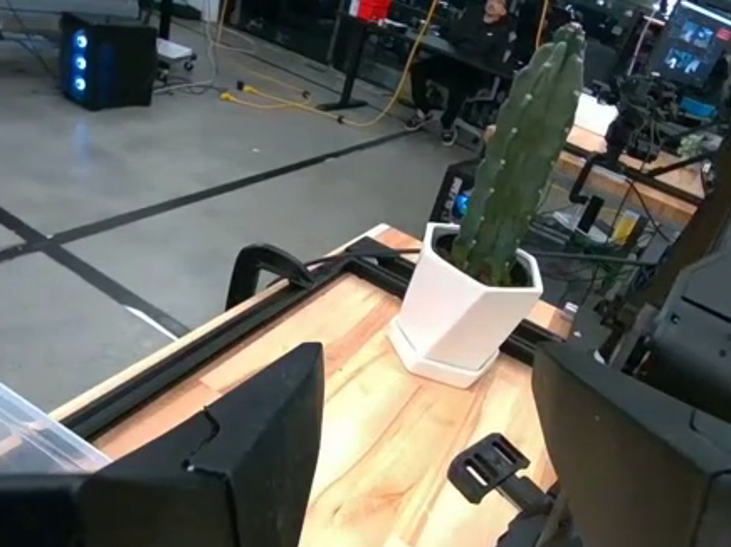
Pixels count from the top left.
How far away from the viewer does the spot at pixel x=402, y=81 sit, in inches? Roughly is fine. 201in
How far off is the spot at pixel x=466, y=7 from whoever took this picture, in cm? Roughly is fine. 401cm
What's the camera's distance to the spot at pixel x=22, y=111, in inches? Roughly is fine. 121in
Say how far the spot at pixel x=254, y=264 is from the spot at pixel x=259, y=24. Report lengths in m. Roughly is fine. 5.71m
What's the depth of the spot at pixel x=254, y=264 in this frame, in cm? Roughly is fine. 66cm
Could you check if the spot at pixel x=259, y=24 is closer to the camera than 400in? Yes
